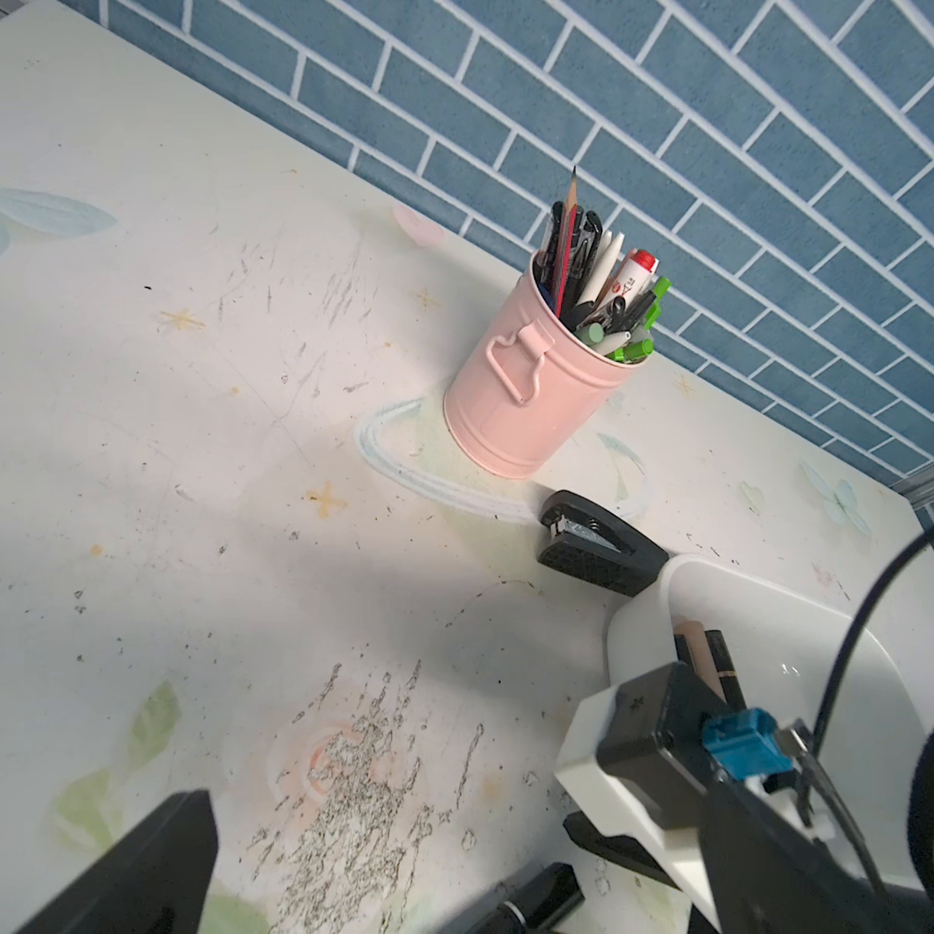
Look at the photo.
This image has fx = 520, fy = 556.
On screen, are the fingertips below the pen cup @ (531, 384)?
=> yes
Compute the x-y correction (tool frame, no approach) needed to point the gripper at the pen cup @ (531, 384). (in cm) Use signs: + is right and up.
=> (+5, +0)
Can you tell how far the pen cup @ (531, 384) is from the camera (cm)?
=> 32
